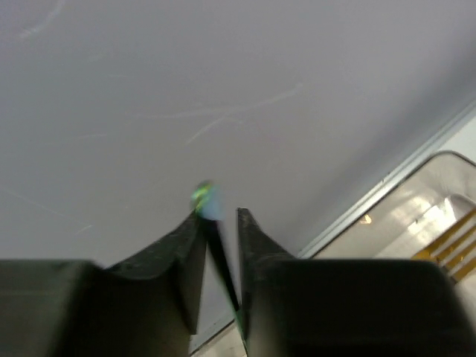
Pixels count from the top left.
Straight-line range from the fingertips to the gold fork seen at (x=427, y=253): 15 cm.
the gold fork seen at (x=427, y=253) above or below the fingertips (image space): Below.
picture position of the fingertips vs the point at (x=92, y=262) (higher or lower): Higher.
